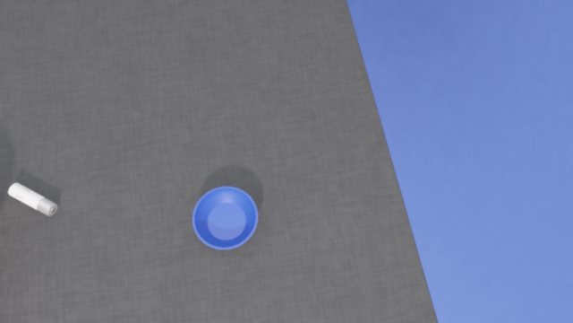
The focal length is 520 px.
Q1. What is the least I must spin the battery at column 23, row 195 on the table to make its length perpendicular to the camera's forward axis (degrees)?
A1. 27

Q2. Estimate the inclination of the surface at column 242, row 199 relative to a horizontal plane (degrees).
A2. 51

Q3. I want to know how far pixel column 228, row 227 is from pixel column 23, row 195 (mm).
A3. 276

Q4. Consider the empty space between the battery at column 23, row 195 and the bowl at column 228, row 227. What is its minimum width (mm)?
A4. 187

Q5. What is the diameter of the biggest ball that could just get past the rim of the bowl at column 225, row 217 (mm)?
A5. 79

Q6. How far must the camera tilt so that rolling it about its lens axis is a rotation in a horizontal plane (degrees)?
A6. 23

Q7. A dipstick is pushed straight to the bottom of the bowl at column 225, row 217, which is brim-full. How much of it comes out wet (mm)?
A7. 18

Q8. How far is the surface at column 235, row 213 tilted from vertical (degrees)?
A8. 90

